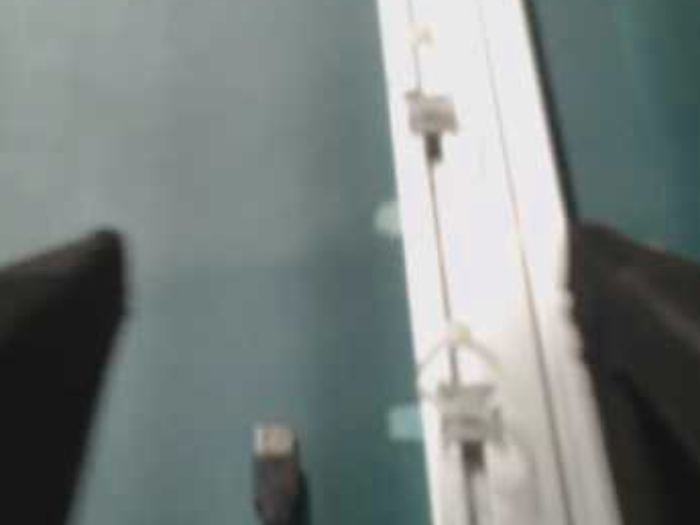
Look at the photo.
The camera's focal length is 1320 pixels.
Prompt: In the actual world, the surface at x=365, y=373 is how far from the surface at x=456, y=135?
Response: 10.9 centimetres

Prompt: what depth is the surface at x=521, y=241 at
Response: 49.3 centimetres

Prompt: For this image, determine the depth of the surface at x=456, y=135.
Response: 52.9 centimetres

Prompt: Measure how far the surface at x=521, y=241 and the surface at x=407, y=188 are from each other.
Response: 5.5 centimetres

